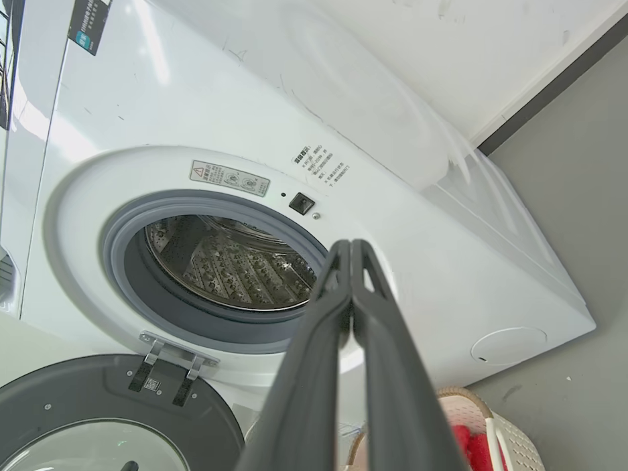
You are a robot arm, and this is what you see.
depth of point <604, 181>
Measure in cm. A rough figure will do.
55 cm

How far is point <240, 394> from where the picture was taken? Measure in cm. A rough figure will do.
66 cm

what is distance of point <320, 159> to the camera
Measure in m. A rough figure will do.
0.31 m

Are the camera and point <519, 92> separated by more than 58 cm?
Yep

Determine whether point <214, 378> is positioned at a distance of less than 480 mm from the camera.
Nope

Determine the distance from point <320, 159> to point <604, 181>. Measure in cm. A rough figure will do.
58 cm

